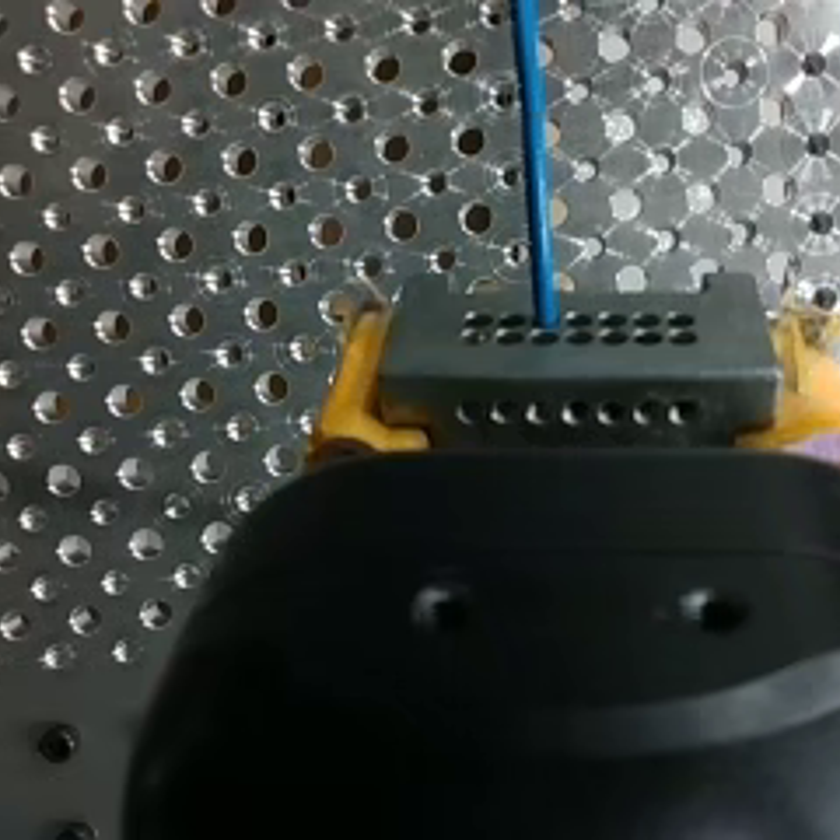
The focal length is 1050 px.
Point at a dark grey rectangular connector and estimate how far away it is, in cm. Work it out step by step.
Pixel: (652, 376)
Endpoints: (382, 363), (774, 358)
Size in the image = sqrt((774 - 382)^2 + (363 - 358)^2) = 392 px
True size: about 4.6 cm
Distance from the camera = focal length * true size / size in the image = 1050 * 4.6 / 392 = 12.3 cm
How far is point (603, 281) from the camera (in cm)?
28.2
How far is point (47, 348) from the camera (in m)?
0.28
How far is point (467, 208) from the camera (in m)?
0.28
